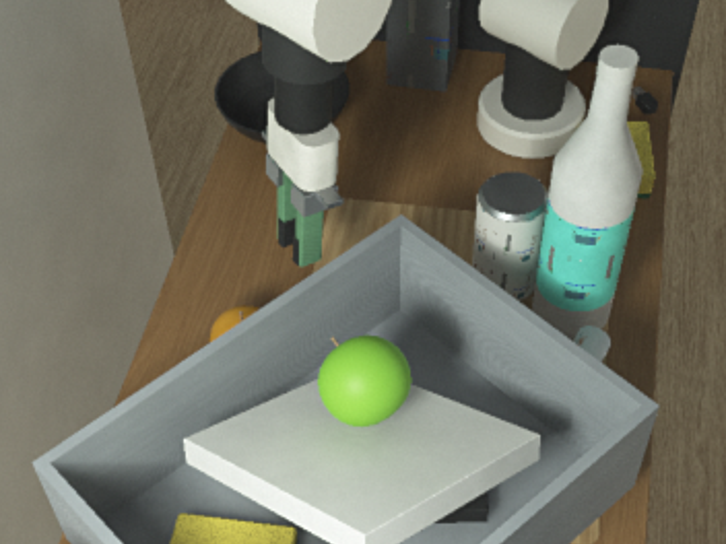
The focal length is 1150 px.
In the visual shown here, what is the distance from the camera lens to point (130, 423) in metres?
0.934

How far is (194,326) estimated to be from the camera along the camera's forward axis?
3.744ft

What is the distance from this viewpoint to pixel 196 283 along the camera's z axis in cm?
118.1

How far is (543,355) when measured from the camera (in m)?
0.987

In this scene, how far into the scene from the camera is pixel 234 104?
1343mm

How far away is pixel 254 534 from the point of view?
945 mm
